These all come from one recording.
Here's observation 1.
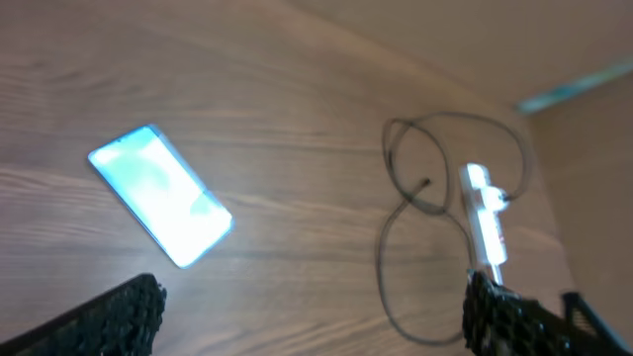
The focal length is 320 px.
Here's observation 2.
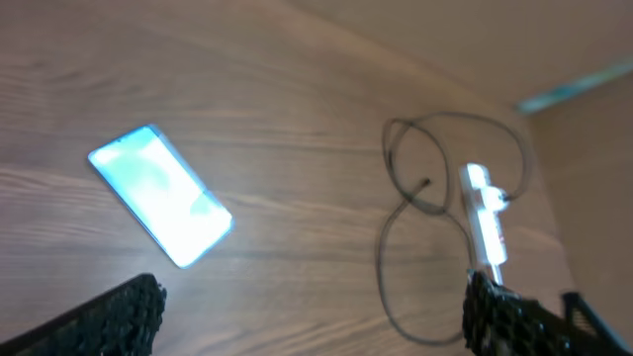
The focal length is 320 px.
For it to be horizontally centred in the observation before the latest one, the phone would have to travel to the right.
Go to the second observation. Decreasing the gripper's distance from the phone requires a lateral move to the left.
